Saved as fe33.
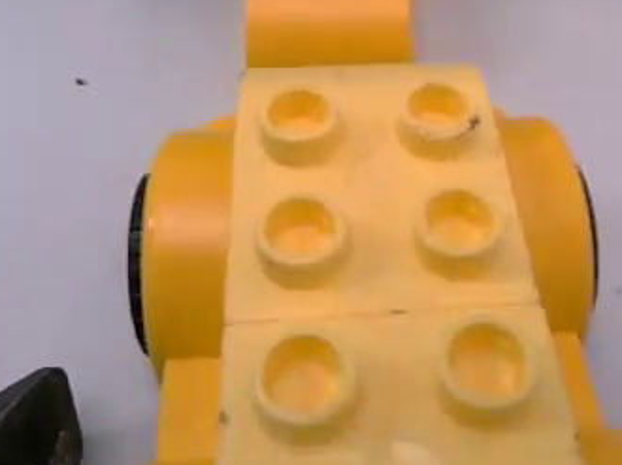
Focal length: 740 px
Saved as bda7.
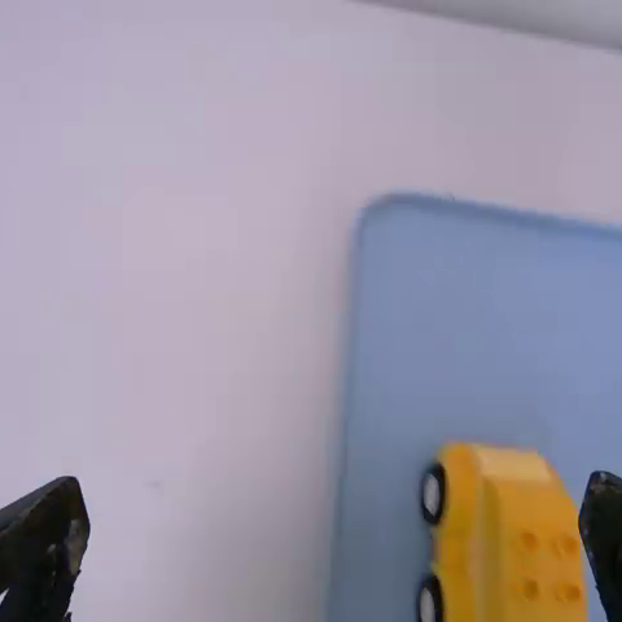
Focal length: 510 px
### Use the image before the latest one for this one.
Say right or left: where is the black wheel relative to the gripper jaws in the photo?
Left

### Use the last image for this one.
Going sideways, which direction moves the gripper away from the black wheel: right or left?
Left

